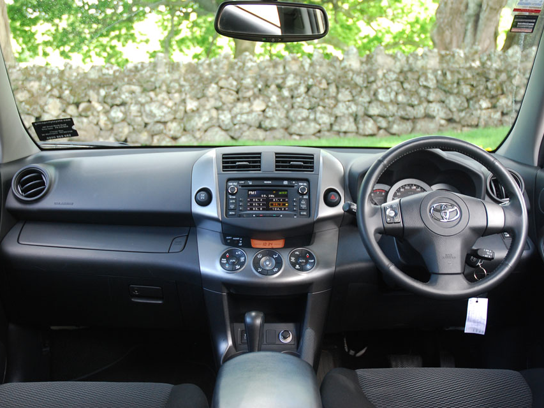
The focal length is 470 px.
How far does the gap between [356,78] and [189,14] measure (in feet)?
9.58

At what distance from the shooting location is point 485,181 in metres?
2.08

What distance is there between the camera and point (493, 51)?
13.3ft

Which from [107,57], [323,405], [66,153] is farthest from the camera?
[107,57]

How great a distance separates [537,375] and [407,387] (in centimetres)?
46

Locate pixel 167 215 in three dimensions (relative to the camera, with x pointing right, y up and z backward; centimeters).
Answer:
(-52, -6, -232)

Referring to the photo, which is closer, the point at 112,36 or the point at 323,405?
the point at 323,405

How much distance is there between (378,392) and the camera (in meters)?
1.62

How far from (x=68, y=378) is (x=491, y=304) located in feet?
7.95

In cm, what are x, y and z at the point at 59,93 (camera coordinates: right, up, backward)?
(-168, 88, -371)

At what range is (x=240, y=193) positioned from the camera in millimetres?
2236

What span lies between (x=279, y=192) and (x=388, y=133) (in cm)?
179

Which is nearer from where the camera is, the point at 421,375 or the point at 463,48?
the point at 421,375

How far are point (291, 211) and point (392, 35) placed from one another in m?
3.89

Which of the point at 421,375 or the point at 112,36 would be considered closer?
the point at 421,375

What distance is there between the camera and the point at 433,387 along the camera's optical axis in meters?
1.63

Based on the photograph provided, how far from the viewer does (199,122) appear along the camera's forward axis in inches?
207

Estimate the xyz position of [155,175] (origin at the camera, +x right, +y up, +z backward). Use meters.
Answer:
(-0.59, 0.14, -2.38)

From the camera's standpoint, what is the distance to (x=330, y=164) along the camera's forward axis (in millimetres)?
2315

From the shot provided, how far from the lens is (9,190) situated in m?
2.40

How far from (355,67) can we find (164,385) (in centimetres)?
483

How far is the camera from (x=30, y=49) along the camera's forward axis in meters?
2.77

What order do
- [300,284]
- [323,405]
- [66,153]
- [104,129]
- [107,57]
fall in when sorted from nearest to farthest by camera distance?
[323,405], [300,284], [66,153], [107,57], [104,129]
